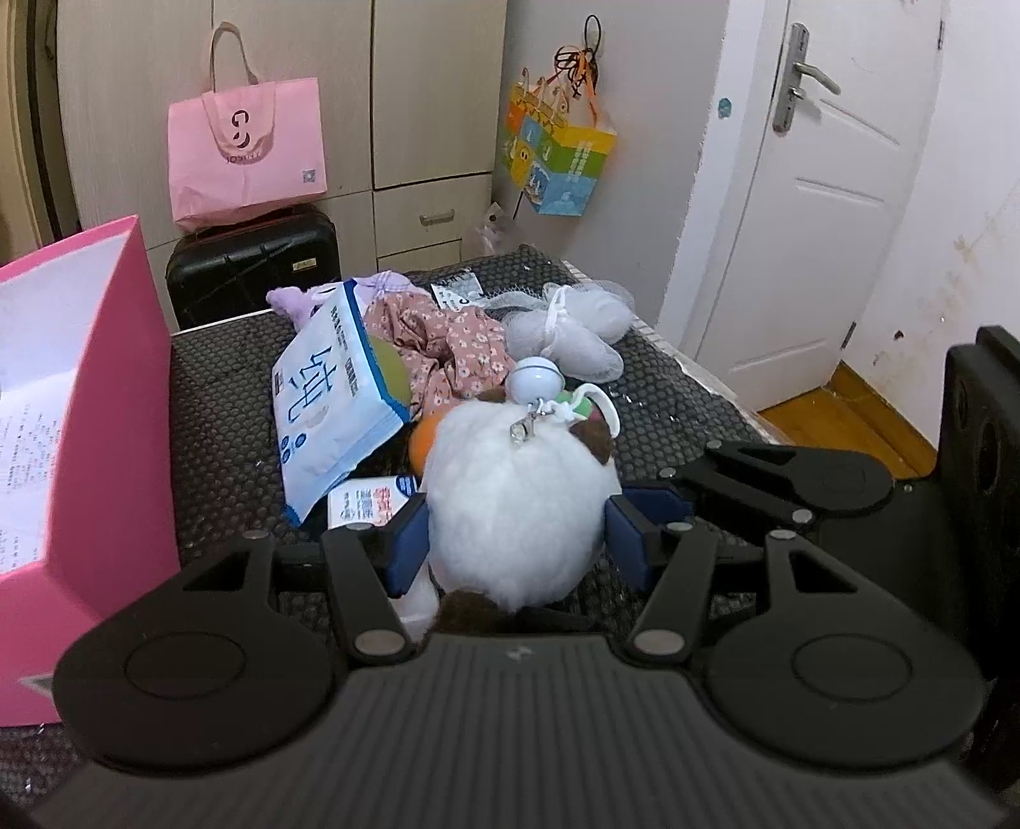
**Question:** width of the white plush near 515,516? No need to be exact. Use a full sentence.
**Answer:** The white plush near 515,516 has a width of 6 centimeters.

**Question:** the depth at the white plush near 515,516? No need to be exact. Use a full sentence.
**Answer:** The estimated depth of the white plush near 515,516 from the camera is 14 centimeters.

